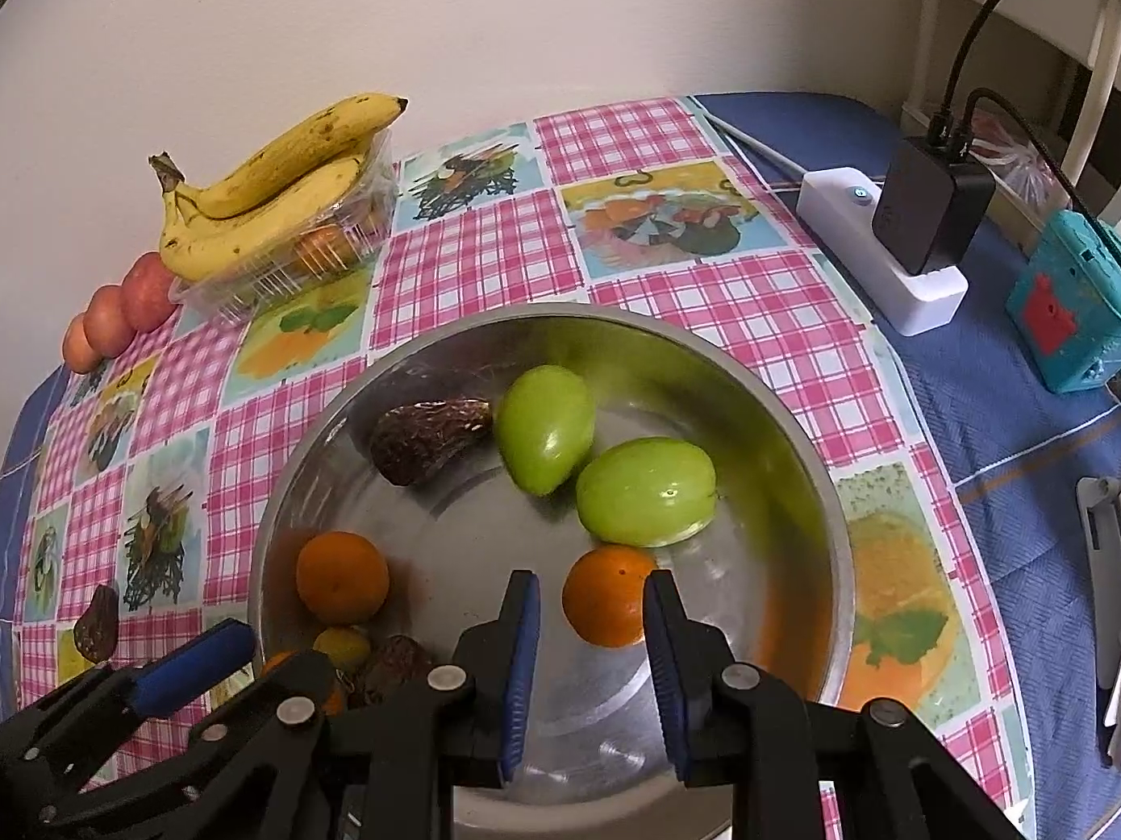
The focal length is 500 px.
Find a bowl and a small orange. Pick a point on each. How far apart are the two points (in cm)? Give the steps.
Bowl: pixel (594, 819), depth ≈ 14.7 cm
Small orange: pixel (603, 582), depth ≈ 16.2 cm
Gap in the image plane ≈ 9.1 cm
Depth gap = 16.2 - 14.7 = 1.5 cm
Total distance = sqrt(gap in the image plane^2 + depth gap^2) = sqrt(9.1^2 + 1.5^2) = 9.2 cm
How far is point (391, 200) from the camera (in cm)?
32.1
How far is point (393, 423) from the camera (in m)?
0.20
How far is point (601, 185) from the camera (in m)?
0.31
